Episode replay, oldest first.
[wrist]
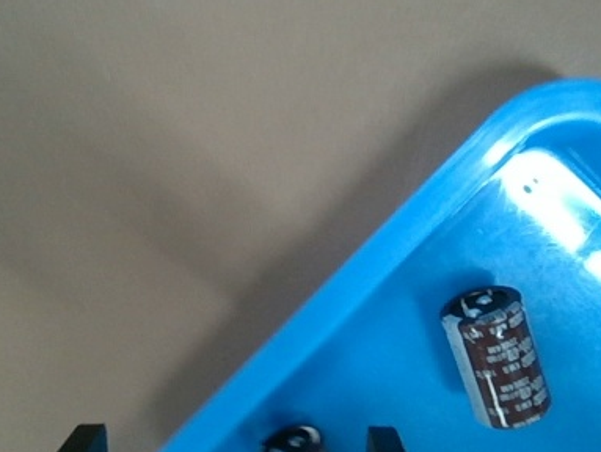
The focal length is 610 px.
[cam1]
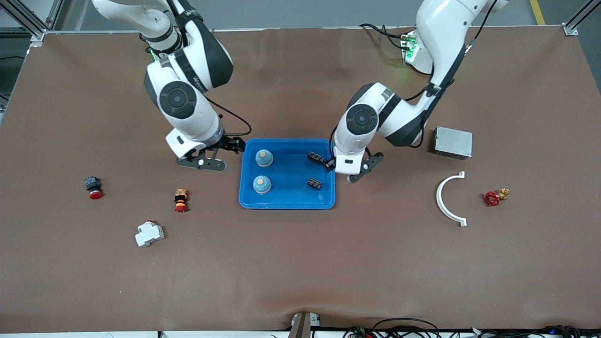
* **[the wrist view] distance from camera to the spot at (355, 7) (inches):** 8.7
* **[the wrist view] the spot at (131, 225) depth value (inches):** 9.4
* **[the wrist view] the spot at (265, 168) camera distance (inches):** 9.2
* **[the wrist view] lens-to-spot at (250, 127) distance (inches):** 9.1
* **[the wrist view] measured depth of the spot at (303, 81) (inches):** 8.9
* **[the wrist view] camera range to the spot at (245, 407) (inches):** 8.8
